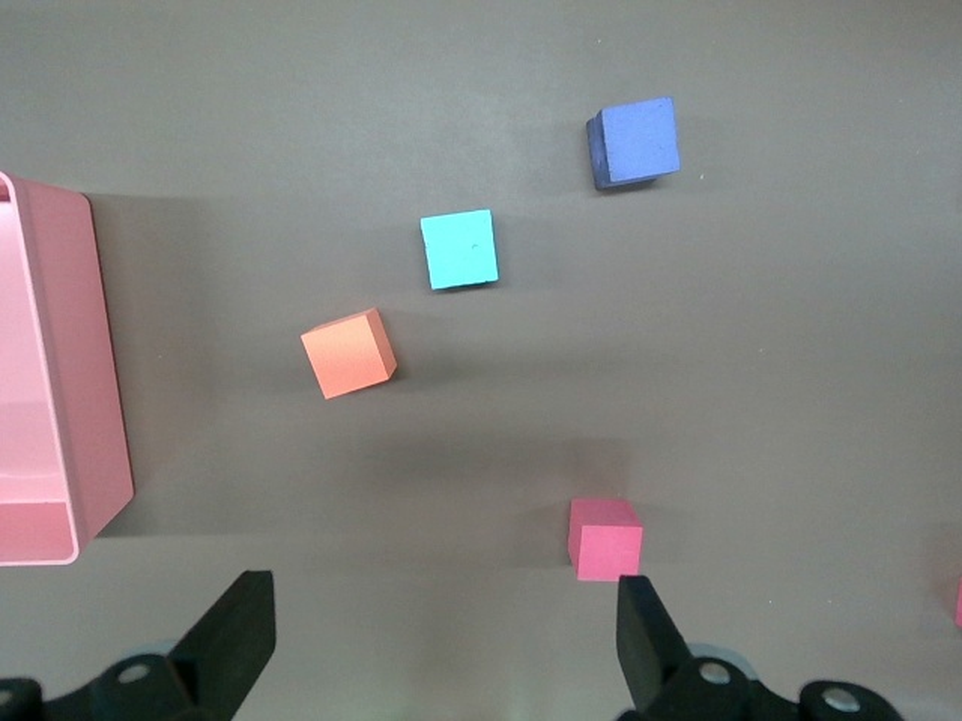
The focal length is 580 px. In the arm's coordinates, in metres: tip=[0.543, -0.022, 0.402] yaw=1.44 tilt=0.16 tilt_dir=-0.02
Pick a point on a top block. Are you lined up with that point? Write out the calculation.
Top block: pixel (633, 138)
Spot straight below the gripper: (466, 328)
Error right in the image ≈ 0.139 m
Error up in the image ≈ 0.164 m
Image right, in the arm's axes = (cos(yaw), sin(yaw)) = (cos(1.44), sin(1.44)) = (0.130, 0.991)
Image up, in the arm's axes = (-sin(yaw), cos(yaw)) = (-0.991, 0.130)
Move = error right × image right + error up × image up = 0.139 × (0.130, 0.991) + 0.164 × (-0.991, 0.130) = (-0.144, 0.159) m
Target = tip + move = (0.543, -0.022) + (-0.144, 0.159) = (0.399, 0.137) m
Length of the move = √((-0.144)² + 0.159²) = 0.215 m
Lined up (within 0.02 m)? 0.215 ≥ 0.02, so no
